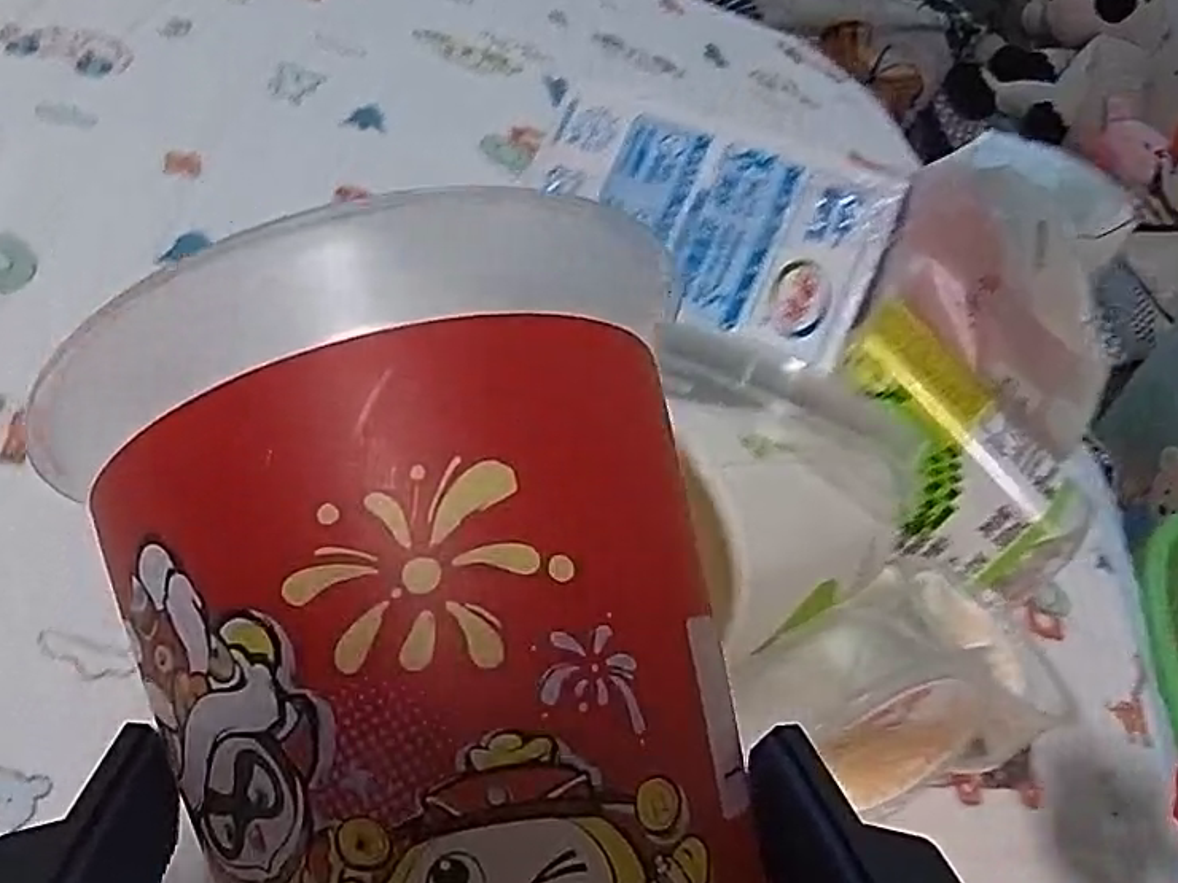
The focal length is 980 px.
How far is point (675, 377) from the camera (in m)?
0.23
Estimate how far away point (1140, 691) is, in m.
0.31
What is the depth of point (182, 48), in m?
0.34
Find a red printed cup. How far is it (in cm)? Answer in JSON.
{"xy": [374, 465], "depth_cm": 8.7}
